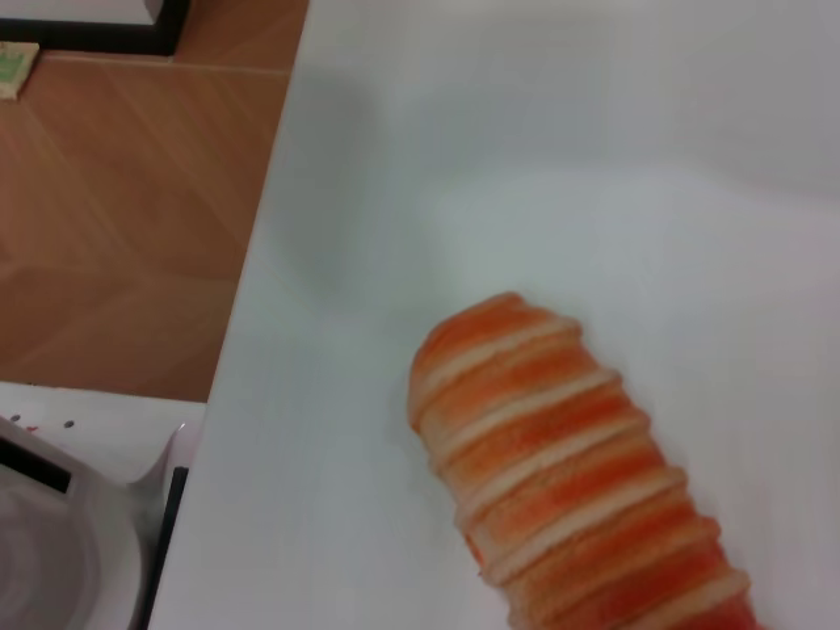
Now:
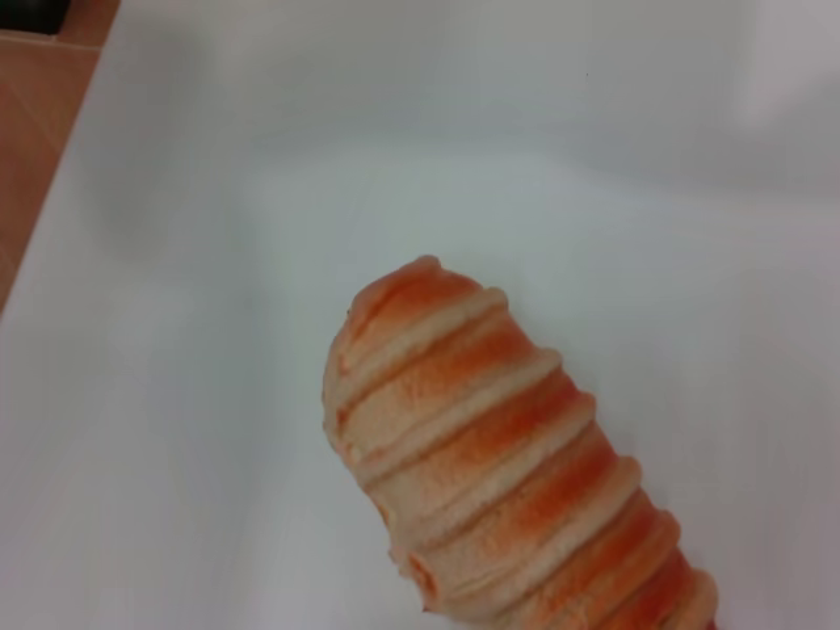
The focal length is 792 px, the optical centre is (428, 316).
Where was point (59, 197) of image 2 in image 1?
[266, 222]
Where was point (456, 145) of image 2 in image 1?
[609, 156]
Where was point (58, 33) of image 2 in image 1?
[174, 54]
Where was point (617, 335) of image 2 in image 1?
[776, 327]
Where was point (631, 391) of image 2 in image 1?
[793, 379]
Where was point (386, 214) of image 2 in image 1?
[550, 223]
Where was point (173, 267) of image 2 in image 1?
[367, 279]
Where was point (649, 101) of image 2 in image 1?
[792, 104]
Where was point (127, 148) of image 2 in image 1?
[319, 176]
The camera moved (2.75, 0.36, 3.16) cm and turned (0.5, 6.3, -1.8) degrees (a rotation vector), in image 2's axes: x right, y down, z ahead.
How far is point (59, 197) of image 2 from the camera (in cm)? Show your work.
Match in image 1: (266, 222)
Lens distortion: small
Without the rotation = (266, 222) rotated by (-0.5, -6.3, 1.8) degrees = (176, 220)
Shift in x = 176 - 59 = 117 px
Pixels from centre = 176 - 428 = -252 px
Depth = (focal length * move right - pixels from centre * move ahead) / shift = (792 * 2.75 - (-252) * 3.16) / 117 = (2178 - (-796.32)) / 117 = 2974.32 / 117 = 25.4 cm
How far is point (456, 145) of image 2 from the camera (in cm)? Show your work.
Match in image 1: (609, 156)
Lens distortion: small
Without the rotation = (609, 156) rotated by (-0.5, -6.3, 1.8) degrees = (524, 170)
Shift in x = 524 - 456 = 68 px
Pixels from centre = 524 - 428 = 96 px
Depth = (focal length * move right - pixels from centre * move ahead) / shift = (792 * 2.75 - 96 * 3.16) / 68 = (2178 - 303.36) / 68 = 1874.64 / 68 = 27.6 cm
